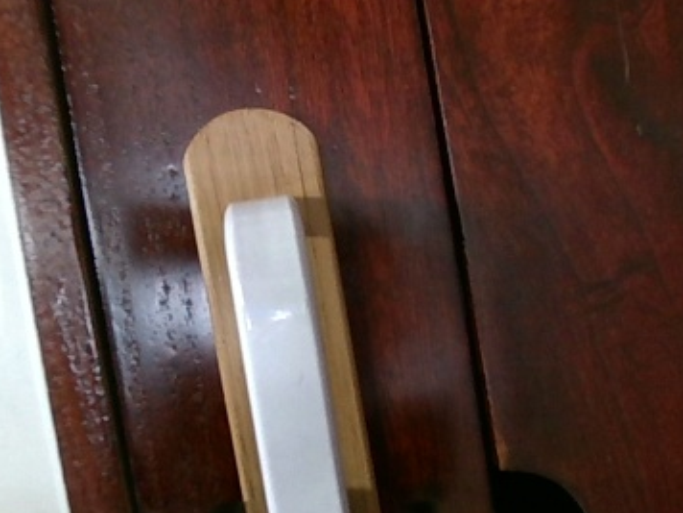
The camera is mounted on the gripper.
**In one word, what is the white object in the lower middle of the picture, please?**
Handle

**Given the spot at (282,444) and the pale wood strip @ (254,160), return the one closer to the camera. Answer in a sentence.**
Between the spot at (282,444) and the pale wood strip @ (254,160), the lens is nearest to the spot at (282,444).

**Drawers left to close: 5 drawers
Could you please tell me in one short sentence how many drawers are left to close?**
There are 5 drawers left to close.

**How far from the camera would you say the handle @ (294,448) is? Answer in a sentence.**
Along the camera's viewing axis, the handle @ (294,448) is 13.1 centimetres out.

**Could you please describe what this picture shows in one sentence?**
A white handle on a pale wood backing strip is seen close up against a glossy, dark reddish-brown wooden surface.

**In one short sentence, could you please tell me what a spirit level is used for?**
A spirit level is used to check whether a surface is level or upright.

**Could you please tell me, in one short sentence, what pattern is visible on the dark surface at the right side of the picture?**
It has a streaky natural wood grain.

